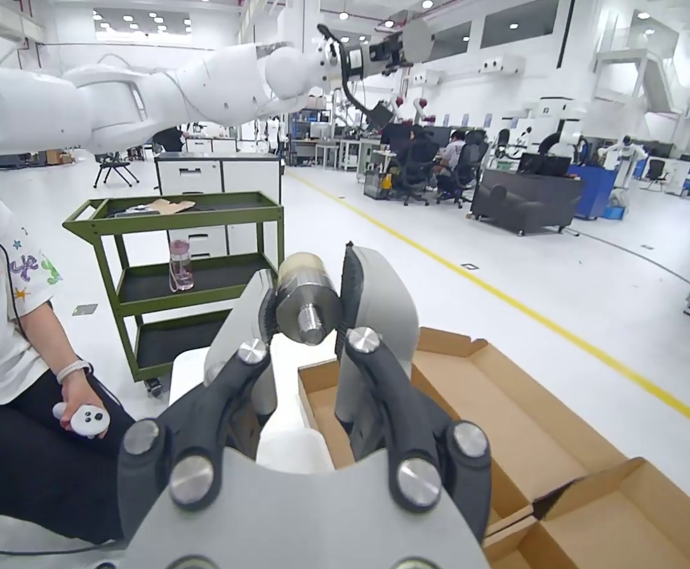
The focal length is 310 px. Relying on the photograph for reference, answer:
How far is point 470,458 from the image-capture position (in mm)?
69

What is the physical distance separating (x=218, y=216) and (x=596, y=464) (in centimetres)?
113.0

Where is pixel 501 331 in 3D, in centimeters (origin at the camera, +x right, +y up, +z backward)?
(90.3, -27.2, -182.4)

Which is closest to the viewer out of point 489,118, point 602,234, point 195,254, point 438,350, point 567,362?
point 438,350

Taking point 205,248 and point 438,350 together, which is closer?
point 438,350

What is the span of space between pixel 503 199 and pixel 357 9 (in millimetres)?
5379

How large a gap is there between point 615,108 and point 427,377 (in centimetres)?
620.4

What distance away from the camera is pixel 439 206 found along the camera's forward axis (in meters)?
4.512

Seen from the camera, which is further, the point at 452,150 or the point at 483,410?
the point at 452,150

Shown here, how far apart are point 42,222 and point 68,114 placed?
137.58 inches

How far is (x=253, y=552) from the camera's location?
0.159ft

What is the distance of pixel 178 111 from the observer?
0.454 metres

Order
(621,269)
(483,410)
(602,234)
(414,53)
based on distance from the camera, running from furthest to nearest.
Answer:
1. (602,234)
2. (621,269)
3. (483,410)
4. (414,53)

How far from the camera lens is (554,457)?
48.7cm

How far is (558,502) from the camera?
355 millimetres

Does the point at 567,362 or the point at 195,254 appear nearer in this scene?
the point at 567,362

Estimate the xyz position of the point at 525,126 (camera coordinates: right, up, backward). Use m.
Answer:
(2.299, 2.007, -3.821)

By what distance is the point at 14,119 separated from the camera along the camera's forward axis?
27.1 cm

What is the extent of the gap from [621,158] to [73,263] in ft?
21.165

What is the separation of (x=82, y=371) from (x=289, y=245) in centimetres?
221.9

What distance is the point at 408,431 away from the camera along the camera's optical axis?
2.73 inches

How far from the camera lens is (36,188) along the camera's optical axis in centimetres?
355.2

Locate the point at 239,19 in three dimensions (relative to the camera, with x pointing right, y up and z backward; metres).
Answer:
(-2.020, 5.121, -5.295)
